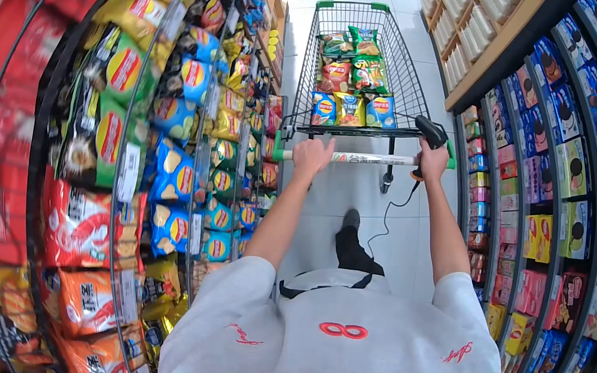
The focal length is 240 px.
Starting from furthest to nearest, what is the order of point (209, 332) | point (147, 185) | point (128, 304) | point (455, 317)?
point (147, 185) → point (128, 304) → point (455, 317) → point (209, 332)

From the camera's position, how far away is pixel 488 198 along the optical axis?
1216mm

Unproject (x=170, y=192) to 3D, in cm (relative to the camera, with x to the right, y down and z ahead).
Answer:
(-29.7, 1.7, 50.6)

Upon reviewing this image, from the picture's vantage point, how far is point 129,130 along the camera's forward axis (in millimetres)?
332

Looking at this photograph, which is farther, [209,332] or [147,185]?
[147,185]

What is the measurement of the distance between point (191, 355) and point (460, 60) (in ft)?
6.29

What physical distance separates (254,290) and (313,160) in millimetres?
361

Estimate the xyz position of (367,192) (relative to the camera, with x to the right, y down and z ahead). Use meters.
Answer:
(0.458, 0.041, 1.552)

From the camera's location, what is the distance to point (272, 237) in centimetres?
45.5

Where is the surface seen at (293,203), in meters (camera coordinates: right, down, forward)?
(-0.011, 0.037, 0.511)

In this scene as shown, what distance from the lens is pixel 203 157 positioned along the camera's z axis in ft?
1.95

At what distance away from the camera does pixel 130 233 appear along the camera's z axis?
34.2 cm

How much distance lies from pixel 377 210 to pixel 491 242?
80.2 centimetres

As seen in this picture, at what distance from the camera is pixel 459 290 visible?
0.30 meters

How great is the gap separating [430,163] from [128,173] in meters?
0.64

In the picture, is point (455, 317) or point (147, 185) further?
point (147, 185)

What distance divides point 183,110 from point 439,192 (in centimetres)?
72.5

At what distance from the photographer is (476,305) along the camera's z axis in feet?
0.89

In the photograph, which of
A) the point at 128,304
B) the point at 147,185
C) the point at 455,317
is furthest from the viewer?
the point at 147,185

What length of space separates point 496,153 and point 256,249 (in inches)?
56.00

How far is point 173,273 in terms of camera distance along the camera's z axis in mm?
599

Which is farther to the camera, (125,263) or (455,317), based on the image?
(125,263)

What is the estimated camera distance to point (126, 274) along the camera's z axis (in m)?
0.32
